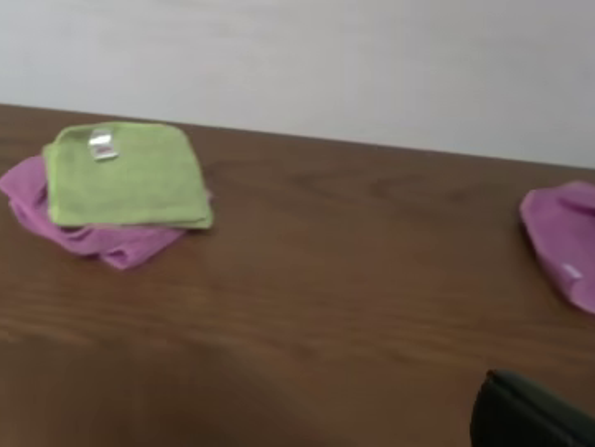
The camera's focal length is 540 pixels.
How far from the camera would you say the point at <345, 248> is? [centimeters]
~57.8 cm
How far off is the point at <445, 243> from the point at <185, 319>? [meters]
~0.315 m
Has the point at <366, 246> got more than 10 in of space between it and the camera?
Yes
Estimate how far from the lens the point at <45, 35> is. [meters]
~0.618 m
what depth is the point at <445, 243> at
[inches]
~24.6 in
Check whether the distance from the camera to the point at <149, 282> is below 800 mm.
Yes
